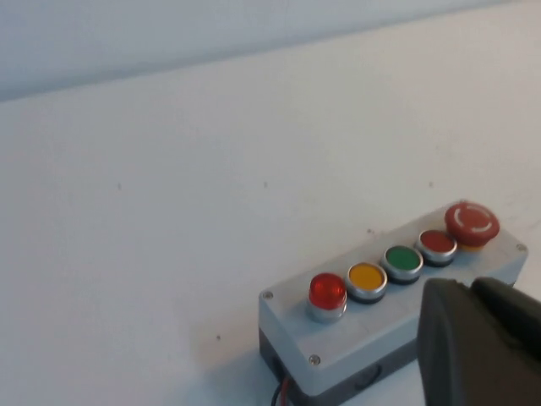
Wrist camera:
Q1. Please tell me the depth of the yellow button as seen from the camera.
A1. around 327 mm

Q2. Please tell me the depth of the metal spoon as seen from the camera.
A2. This photo doesn't show any metal spoon.

